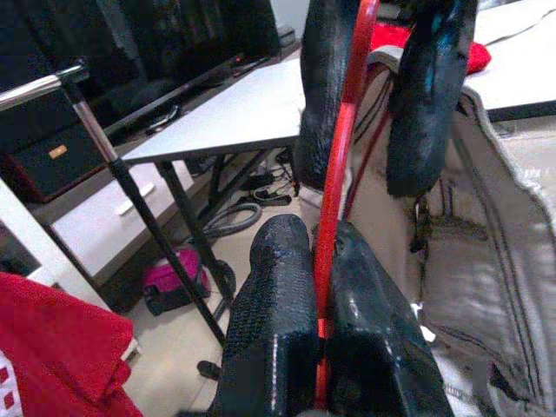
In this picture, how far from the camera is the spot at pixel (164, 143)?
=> 31.1 in.
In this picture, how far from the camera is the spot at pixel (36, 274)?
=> 36.4 in.
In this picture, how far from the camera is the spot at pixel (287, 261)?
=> 2.7 in.
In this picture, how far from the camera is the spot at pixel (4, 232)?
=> 34.5 in.
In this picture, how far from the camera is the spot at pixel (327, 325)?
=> 2.5 in.
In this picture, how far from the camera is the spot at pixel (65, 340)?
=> 17.6 in.
